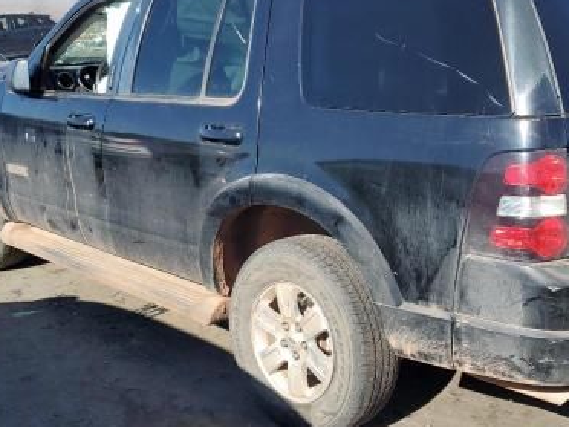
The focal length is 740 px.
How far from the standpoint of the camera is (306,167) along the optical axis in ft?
9.66

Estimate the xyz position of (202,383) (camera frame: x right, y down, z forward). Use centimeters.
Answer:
(-40, 85, 377)

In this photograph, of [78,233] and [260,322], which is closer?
[260,322]

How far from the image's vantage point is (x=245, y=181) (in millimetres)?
3193

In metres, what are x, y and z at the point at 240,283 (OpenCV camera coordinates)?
(-0.19, 0.31, 3.32)

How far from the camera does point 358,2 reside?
2.91 meters

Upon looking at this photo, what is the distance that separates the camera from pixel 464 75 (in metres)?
2.52

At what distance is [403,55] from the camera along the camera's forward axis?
2.71 m

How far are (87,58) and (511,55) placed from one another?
3467 millimetres

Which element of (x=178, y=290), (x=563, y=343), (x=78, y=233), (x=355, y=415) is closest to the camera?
(x=563, y=343)

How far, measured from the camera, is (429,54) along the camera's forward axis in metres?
2.63

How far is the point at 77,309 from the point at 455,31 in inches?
126

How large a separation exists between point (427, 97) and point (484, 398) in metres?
1.63

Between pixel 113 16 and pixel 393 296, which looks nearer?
pixel 393 296

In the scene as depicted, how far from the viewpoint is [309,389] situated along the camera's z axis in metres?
3.16

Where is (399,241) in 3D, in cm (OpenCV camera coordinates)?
(42, 10, 267)

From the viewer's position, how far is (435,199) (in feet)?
8.37

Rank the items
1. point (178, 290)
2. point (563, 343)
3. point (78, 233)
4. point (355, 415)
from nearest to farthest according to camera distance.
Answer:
point (563, 343)
point (355, 415)
point (178, 290)
point (78, 233)

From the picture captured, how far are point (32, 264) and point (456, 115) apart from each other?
4.16 m

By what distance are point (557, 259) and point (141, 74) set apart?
7.80 feet

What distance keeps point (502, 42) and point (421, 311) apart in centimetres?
98

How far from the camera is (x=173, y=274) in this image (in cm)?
386

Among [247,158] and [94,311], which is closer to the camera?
[247,158]
